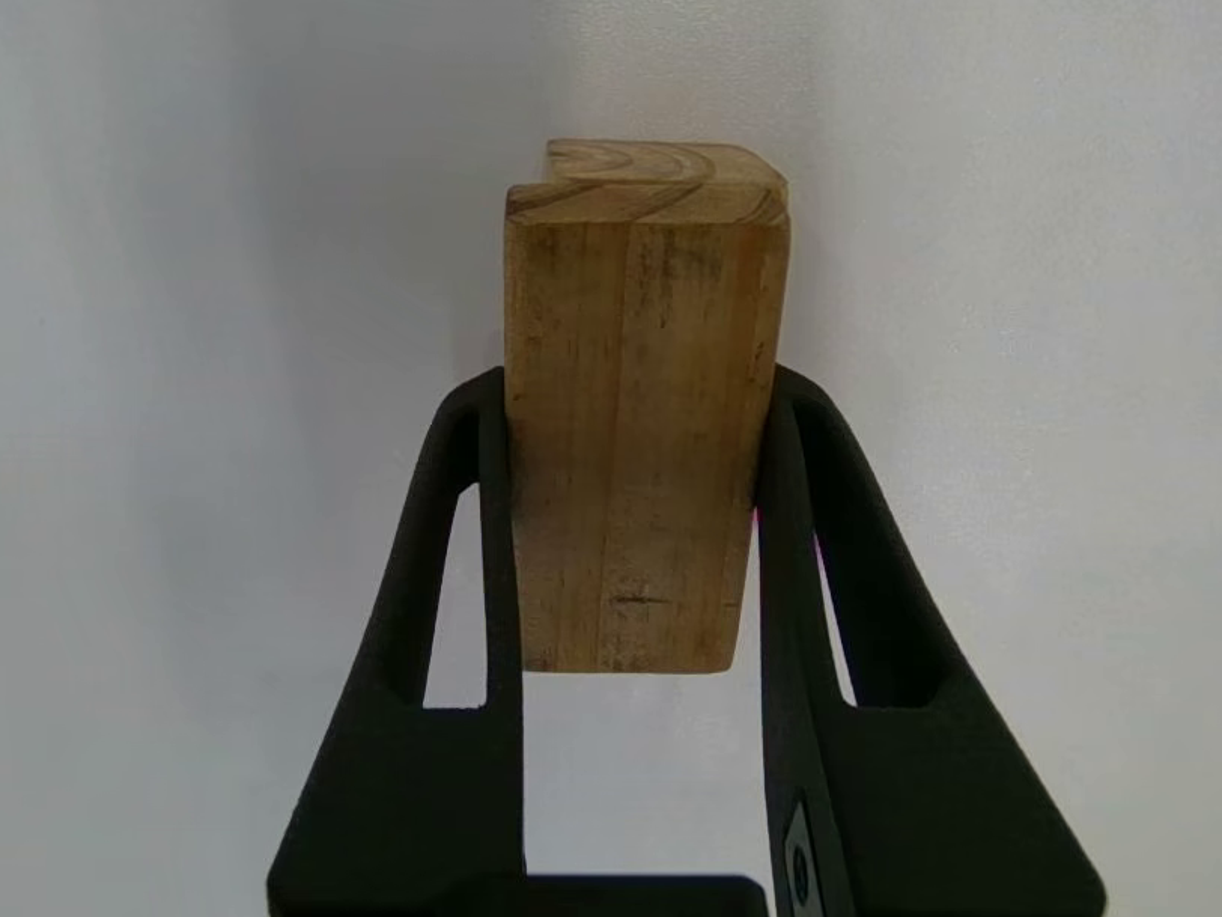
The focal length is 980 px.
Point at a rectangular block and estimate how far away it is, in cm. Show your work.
Location: (644, 258)
Edge pixels: (507, 404), (764, 408)
Size in the image = √((764 - 507)² + (408 - 404)²) = 257 px
True size ≈ 3.6 cm
Distance = focal length · true size / size in the image = 980 · 3.6 / 257 = 13.7 cm
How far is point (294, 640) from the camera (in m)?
0.21
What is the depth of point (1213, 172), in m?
0.18
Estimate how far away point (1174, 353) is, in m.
0.19
